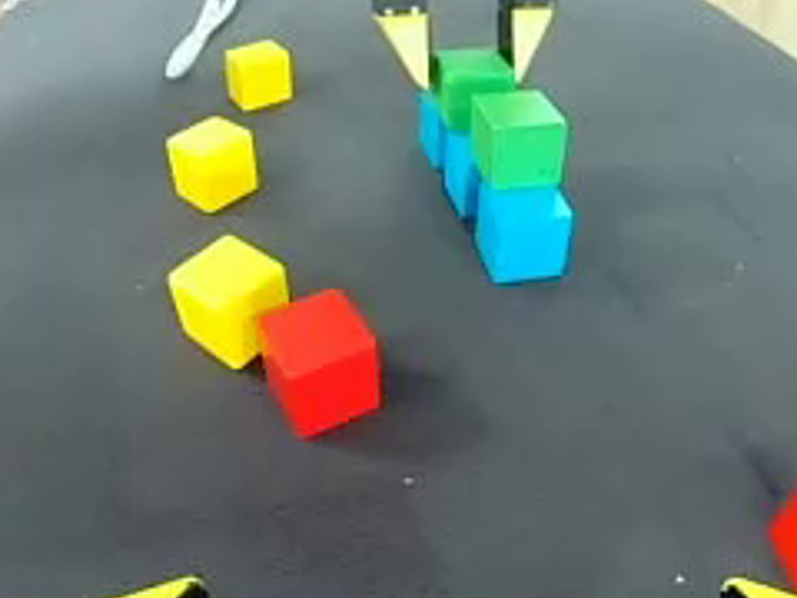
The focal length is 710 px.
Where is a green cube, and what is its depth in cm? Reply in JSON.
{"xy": [516, 134], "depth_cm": 24.9}
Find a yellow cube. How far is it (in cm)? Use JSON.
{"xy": [227, 284], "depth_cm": 22.2}
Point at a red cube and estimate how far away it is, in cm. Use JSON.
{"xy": [317, 343], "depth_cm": 20.6}
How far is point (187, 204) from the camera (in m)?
0.304
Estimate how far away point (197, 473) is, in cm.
20.4
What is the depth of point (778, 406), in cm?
23.6
